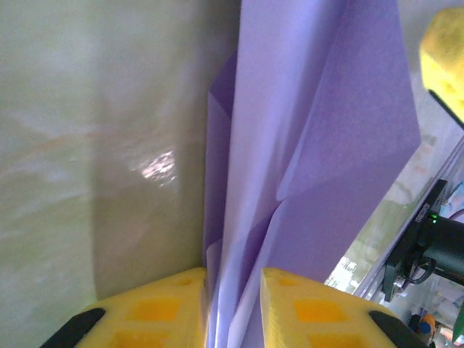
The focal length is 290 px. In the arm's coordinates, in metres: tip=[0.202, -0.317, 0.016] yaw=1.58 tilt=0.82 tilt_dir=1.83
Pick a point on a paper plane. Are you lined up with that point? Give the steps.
Paper plane: at (311, 144)
Spot straight below the gripper: (235, 262)
Error right in the image ≈ 0.037 m
Error up in the image ≈ 0.036 m
Image right, in the arm's axes = (cos(yaw), sin(yaw)) = (cos(1.58), sin(1.58)) = (-0.009, 1.000)
Image up, in the arm's axes = (-sin(yaw), cos(yaw)) = (-1.000, -0.009)
Move = error right * image right + error up * image up = 0.037 * (-0.009, 1.000) + 0.036 * (-1.000, -0.009) = (-0.036, 0.037) m
Target = tip + move = (0.202, -0.317) + (-0.036, 0.037) = (0.166, -0.280) m
Distance to move = sqrt((-0.036)^2 + 0.037^2) = 0.052 m
Lined up (within 0.02 m)? 0.052 >= 0.02, so no
